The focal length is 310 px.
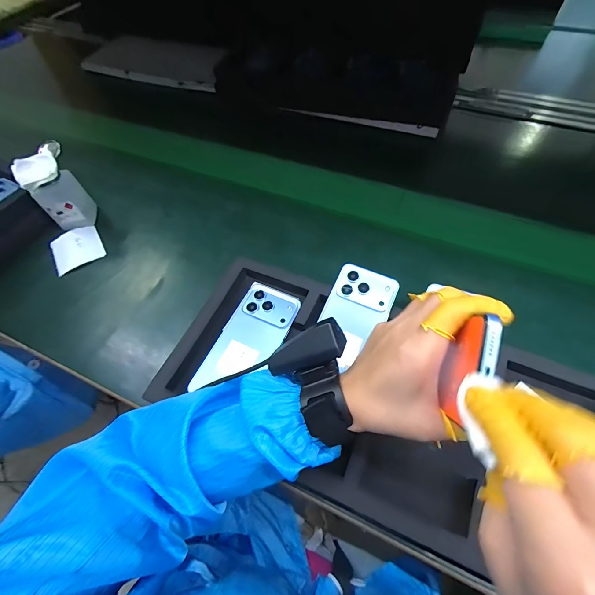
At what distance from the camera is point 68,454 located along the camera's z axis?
0.27 m

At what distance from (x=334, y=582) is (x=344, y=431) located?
187 mm

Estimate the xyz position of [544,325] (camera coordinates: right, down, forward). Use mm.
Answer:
(310, 35, 382)

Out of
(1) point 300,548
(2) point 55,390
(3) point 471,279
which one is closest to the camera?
(1) point 300,548

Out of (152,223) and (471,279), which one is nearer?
(471,279)

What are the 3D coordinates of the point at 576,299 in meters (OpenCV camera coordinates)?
(0.374, 0.003, 0.406)

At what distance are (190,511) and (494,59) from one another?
296.2cm

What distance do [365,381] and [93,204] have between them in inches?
20.86

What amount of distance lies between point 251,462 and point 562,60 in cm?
266.0

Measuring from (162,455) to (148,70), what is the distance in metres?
0.97

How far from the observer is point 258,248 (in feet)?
1.56

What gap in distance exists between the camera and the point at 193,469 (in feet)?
0.85

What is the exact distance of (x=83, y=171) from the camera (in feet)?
1.59

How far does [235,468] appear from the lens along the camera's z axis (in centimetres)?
26.3

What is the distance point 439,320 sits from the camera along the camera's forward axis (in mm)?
214

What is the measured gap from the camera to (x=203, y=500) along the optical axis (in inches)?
10.14

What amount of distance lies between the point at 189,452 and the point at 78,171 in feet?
1.50

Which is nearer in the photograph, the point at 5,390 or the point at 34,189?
the point at 34,189

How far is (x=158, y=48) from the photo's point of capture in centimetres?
86.4

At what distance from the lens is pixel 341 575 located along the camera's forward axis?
0.39m

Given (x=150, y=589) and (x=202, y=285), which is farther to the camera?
(x=202, y=285)

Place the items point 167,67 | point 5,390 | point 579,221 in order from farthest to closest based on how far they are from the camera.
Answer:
point 579,221 → point 167,67 → point 5,390

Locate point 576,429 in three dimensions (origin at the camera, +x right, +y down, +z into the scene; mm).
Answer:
(119, 56, 131)
